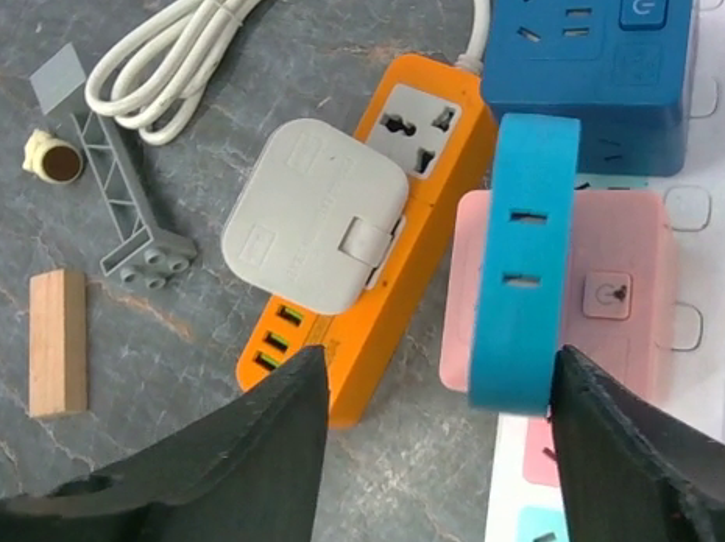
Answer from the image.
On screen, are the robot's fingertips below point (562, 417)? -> No.
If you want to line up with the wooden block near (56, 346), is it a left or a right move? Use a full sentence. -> Measured against the claw, the wooden block near (56, 346) lies left.
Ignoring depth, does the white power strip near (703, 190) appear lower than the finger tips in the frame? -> No.
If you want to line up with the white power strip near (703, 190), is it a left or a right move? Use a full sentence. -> Measured against the claw, the white power strip near (703, 190) lies right.
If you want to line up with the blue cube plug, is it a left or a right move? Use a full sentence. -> Measured against the claw, the blue cube plug lies right.
